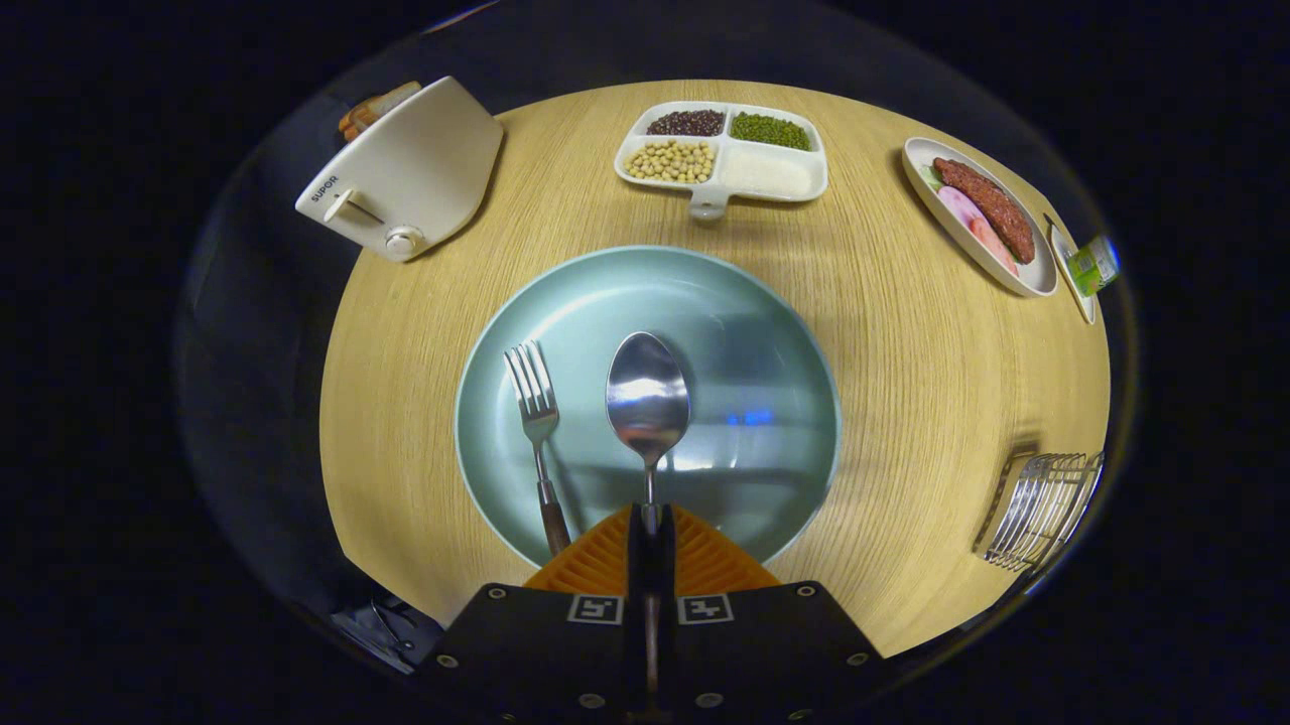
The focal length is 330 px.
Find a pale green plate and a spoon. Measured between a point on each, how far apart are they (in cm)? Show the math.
Pale green plate: at (746, 471), depth ≈ 16.4 cm
Spoon: at (647, 396), depth ≈ 16.0 cm
Offset in the image plane ≈ 7.0 cm
Depth offset = 16.4 - 16.0 = 0.4 cm
Total distance = √(offset in the image plane² + depth offset²) = √(7.0² + 0.4²) = 7.0 cm
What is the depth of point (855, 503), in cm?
15.4
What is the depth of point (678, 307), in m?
0.183
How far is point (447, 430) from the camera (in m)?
0.206
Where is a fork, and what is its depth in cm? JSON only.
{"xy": [526, 366], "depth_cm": 19.1}
